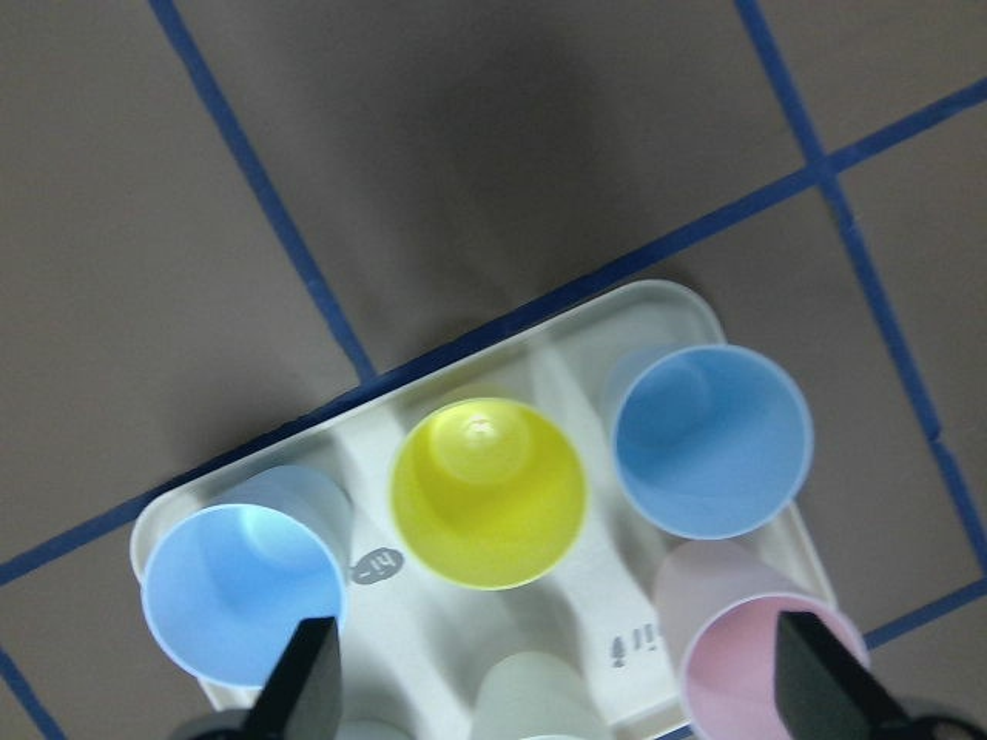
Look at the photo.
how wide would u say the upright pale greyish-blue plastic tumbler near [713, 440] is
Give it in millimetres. 87mm
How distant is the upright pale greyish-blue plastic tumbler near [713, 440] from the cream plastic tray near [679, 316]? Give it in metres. 0.062m
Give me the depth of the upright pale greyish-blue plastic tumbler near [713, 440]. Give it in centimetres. 31.9cm
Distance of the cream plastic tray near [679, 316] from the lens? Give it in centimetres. 34.1cm
